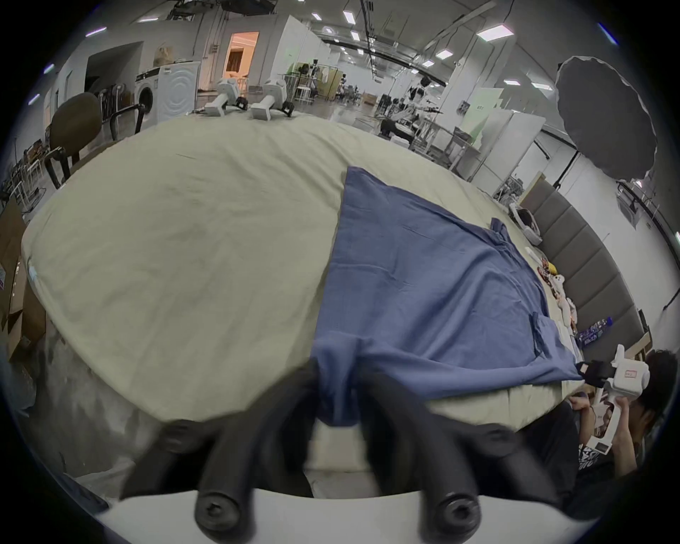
The distance of the surface at column 359, row 136 from the surface at column 299, row 277 is about 0.752 meters.
From the camera's viewpoint, the farther of the surface at column 201, row 283 and the surface at column 471, row 143 is the surface at column 471, row 143.
Straight-line distance, the surface at column 201, row 283 to the surface at column 471, row 143: 4.251 meters.
When the surface at column 299, row 277 and the surface at column 282, row 188 are compared by distance to the camera, the closer is the surface at column 299, row 277.
Measured from the camera, the surface at column 328, row 177 is 0.361 meters away.
Between the surface at column 450, row 381 and the surface at column 359, row 136, the one that lies farther from the camera is the surface at column 359, row 136.
The surface at column 450, row 381 lies at a distance from the surface at column 328, row 177 of about 0.377 meters.
